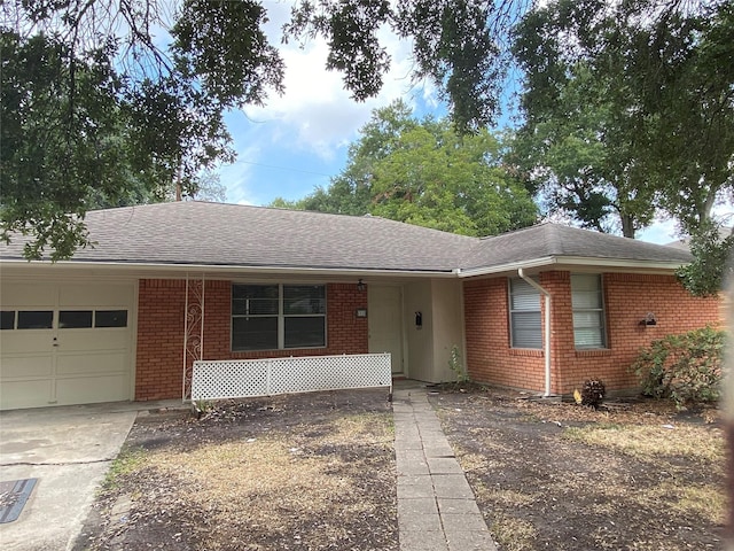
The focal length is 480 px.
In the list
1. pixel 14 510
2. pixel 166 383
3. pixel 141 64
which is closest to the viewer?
pixel 14 510

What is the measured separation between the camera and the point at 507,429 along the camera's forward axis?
6.29 meters

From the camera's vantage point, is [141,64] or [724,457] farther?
[141,64]

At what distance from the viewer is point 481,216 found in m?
25.2

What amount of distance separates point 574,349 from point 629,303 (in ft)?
5.47

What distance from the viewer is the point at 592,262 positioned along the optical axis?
318 inches

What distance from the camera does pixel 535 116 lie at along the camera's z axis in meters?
5.71

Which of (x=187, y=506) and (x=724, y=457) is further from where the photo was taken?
(x=187, y=506)

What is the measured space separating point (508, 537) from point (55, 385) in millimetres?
7942

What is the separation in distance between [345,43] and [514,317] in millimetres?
6089

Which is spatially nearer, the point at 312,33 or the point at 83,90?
the point at 83,90

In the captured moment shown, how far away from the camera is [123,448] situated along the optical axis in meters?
5.61

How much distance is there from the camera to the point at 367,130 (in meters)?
32.3

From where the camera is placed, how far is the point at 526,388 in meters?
8.79

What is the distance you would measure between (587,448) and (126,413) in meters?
6.60

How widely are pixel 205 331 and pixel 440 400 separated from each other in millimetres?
4568

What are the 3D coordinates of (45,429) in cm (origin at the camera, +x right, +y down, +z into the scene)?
(-441, 211, 653)

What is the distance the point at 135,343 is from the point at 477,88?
7.08m

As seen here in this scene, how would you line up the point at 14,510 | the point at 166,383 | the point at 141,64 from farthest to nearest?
the point at 166,383, the point at 141,64, the point at 14,510

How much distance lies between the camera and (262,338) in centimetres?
959

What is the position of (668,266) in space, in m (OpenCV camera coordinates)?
(5.63, -0.16, 8.91)

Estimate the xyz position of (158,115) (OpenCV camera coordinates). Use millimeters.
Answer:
(-2037, -1566, 4660)

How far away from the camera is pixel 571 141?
2433 centimetres
